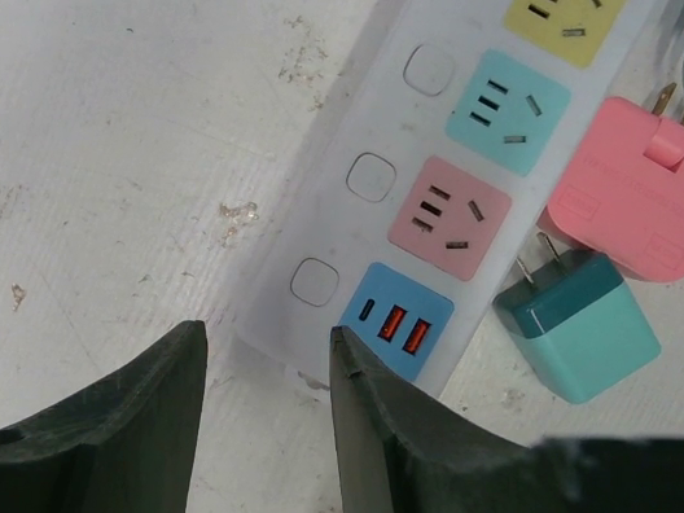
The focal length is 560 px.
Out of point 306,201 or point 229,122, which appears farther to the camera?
point 229,122

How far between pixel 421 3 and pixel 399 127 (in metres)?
0.04

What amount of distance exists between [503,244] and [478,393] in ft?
0.23

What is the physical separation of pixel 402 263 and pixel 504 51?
0.266 ft

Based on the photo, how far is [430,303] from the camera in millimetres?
202

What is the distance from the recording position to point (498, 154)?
0.20 metres

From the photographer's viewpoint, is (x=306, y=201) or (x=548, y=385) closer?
(x=306, y=201)

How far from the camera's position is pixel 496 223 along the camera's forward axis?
203 mm

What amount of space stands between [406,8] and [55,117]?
14.2 centimetres

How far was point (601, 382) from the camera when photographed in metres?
0.21

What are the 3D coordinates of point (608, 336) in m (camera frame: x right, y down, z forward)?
(0.096, 0.029, 0.212)

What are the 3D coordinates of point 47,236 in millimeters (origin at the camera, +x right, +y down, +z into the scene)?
(-121, -8, 219)

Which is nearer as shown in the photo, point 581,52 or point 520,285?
point 581,52

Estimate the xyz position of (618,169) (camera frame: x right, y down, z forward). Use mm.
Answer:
(103, -32, 220)

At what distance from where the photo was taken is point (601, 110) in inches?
8.62

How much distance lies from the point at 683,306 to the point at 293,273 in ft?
0.54

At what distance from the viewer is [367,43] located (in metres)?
0.23

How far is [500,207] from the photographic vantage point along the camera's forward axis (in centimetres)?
20.3

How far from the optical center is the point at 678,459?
0.115 feet

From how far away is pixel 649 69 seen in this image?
23.7cm

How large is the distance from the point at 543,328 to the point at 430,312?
0.04 m
